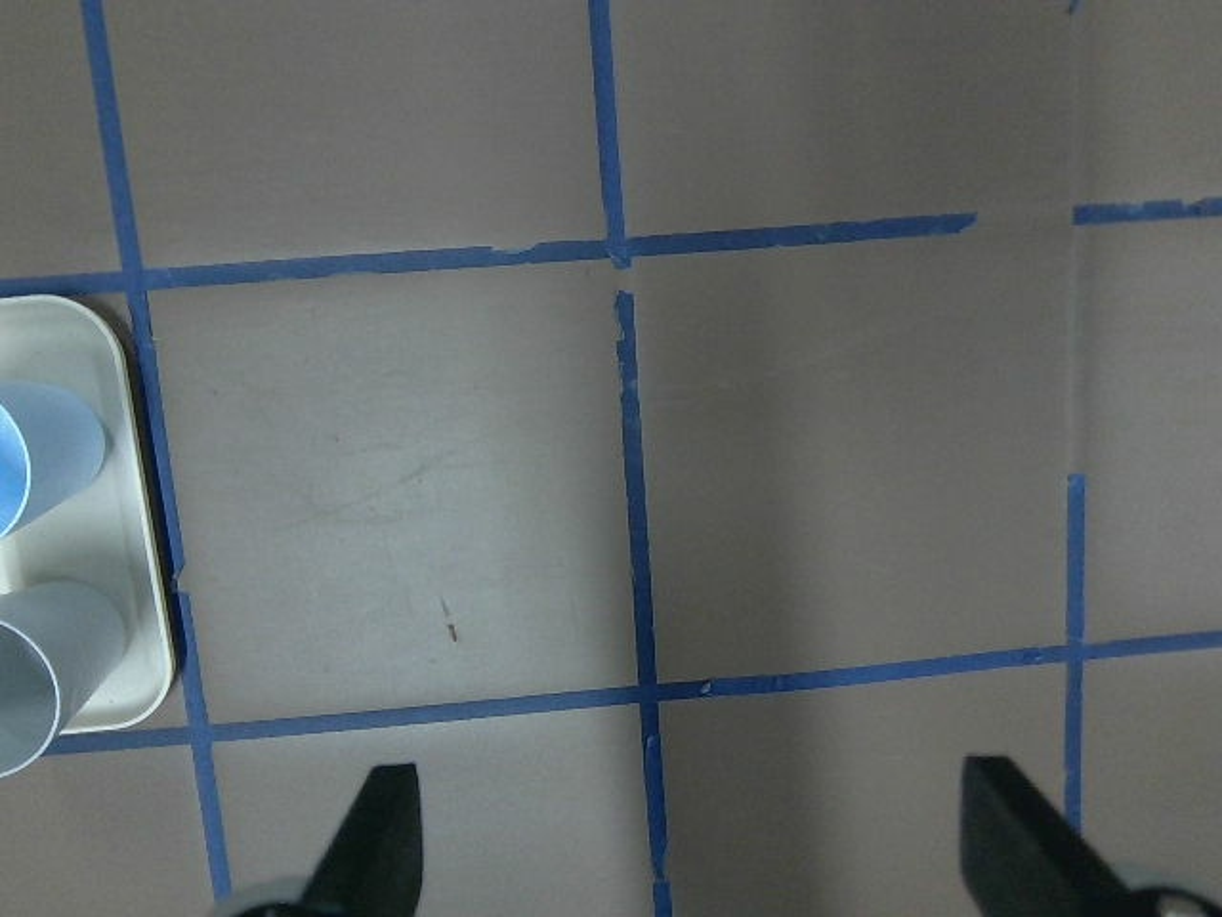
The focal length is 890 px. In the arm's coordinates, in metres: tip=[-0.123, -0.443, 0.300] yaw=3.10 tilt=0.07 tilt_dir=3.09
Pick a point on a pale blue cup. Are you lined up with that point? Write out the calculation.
Pale blue cup: at (52, 438)
Where the gripper would land: (604, 505)
Gap right in the image ≈ -0.243 m
Gap up in the image ≈ 0.047 m
Image right, in the arm's axes = (cos(yaw), sin(yaw)) = (cos(3.10), sin(3.10)) = (-0.999, 0.042)
Image up, in the arm's axes = (-sin(yaw), cos(yaw)) = (-0.042, -0.999)
Move = gap right * image right + gap up * image up = -0.243 * (-0.999, 0.042) + 0.047 * (-0.042, -0.999) = (0.241, -0.057) m
Target = tip + move = (-0.123, -0.443) + (0.241, -0.057) = (0.118, -0.500) m
Length of the move = sqrt(0.241^2 + (-0.057)^2) = 0.248 m
Lined up (within 0.02 m)? 0.248 >= 0.02, so no
